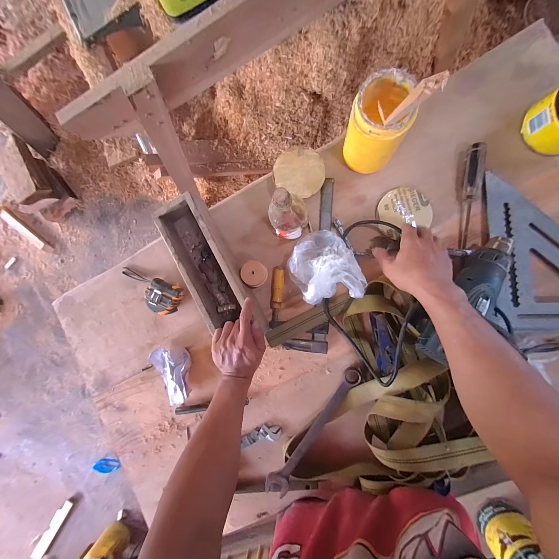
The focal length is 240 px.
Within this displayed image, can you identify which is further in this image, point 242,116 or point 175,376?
point 242,116

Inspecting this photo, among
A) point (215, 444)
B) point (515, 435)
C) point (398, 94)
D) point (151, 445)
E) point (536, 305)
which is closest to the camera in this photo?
point (515, 435)

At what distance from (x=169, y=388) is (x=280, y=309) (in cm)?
30.1

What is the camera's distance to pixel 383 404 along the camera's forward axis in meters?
0.421

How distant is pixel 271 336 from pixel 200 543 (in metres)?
0.300

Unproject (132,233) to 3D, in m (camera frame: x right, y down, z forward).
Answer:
(-0.885, -0.277, 1.426)

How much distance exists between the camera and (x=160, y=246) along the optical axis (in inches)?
21.70

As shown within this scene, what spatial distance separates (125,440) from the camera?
1.878 ft

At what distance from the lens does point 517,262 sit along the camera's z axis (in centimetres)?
43.7

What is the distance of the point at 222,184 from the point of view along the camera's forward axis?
3.915 feet

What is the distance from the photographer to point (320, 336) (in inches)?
19.47

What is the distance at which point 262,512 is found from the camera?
529mm

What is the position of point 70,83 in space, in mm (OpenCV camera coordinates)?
(-1120, -1052, 1273)

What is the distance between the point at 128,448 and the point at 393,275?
0.710m

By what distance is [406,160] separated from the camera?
47.4cm

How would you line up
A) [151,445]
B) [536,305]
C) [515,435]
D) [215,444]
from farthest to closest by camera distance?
[151,445]
[536,305]
[215,444]
[515,435]

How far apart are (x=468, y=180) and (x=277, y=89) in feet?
2.779

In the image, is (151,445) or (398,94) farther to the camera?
(151,445)

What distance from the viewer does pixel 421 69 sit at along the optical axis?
3.267 ft

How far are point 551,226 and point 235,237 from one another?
1.970ft

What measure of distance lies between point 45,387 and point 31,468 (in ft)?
1.666

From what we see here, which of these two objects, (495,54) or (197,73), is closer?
(495,54)

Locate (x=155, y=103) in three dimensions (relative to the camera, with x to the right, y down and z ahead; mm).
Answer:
(-318, -452, 609)
